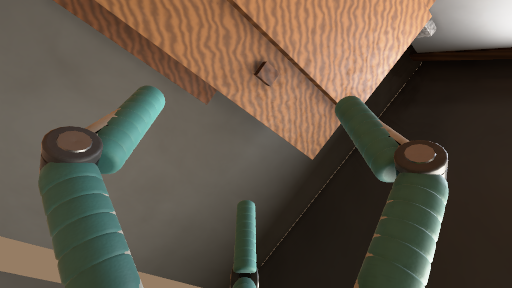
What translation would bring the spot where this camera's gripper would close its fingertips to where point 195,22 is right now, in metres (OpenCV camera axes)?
(-0.228, -0.465, 0.698)

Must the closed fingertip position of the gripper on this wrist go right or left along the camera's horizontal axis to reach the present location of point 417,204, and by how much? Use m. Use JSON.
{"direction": "right", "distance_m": 0.049}

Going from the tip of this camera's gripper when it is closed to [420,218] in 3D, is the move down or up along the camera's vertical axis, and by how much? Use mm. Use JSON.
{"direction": "down", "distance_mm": 19}

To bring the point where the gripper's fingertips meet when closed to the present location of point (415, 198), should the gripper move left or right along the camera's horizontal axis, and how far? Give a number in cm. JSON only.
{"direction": "right", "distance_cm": 4.9}

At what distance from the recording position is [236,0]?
2.625ft

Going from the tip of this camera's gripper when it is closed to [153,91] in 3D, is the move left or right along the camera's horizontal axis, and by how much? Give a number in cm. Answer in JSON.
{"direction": "left", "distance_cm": 4.4}

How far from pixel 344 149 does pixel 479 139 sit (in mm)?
829

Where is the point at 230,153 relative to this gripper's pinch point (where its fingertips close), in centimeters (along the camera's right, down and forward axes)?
(-18.4, 6.9, 146.1)

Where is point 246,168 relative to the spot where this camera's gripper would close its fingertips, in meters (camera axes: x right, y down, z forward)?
(-0.069, 0.189, 1.541)

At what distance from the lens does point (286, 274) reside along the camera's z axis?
1793 millimetres

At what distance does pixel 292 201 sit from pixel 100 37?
175.0 centimetres

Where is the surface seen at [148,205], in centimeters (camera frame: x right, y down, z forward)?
(-76.3, 43.7, 153.6)

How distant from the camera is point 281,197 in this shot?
1.864m

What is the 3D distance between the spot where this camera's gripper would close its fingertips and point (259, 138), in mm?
1491

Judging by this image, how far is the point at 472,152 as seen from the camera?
124.7 cm

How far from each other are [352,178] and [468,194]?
70.6 centimetres

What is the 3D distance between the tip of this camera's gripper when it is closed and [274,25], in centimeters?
88.1

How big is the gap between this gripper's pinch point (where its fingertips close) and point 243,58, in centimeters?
87.3

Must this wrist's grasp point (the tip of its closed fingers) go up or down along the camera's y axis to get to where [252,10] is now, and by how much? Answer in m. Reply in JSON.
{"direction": "up", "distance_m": 0.511}

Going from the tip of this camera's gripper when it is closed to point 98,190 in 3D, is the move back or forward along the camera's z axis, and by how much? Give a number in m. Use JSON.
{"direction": "back", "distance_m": 0.070}
